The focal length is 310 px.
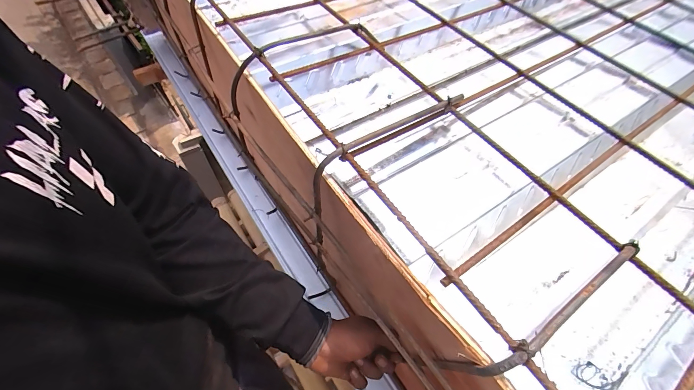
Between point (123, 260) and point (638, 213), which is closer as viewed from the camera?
point (123, 260)

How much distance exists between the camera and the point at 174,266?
0.327m

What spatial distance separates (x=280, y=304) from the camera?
0.364 meters

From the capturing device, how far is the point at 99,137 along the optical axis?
0.280 meters

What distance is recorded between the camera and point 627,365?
287mm

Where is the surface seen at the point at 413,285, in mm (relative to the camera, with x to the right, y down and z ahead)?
(56, 77, 259)

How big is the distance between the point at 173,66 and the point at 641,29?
1.192 metres

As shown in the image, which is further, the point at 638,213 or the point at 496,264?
the point at 638,213

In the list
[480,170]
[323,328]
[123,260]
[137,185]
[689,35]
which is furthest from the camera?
[689,35]

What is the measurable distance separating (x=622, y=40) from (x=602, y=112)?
229 millimetres

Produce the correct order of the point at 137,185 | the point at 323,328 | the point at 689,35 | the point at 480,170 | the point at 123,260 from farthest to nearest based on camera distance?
the point at 689,35 > the point at 323,328 > the point at 480,170 > the point at 137,185 > the point at 123,260

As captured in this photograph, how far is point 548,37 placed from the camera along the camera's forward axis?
0.595m

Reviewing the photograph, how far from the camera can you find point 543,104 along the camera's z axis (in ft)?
1.343

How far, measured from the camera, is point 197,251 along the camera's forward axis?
339 mm

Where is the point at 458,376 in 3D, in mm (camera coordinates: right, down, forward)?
(102, 165, 277)

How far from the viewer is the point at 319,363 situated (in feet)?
1.241

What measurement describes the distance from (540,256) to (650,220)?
0.565 ft

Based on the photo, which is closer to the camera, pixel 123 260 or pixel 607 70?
pixel 123 260

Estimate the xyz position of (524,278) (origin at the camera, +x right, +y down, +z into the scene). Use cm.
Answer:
(19.0, 9.0, 32.8)

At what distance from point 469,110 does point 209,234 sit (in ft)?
1.213

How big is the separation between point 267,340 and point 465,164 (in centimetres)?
31.0

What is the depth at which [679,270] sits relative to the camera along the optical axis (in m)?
0.345

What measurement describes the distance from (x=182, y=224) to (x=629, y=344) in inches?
18.58
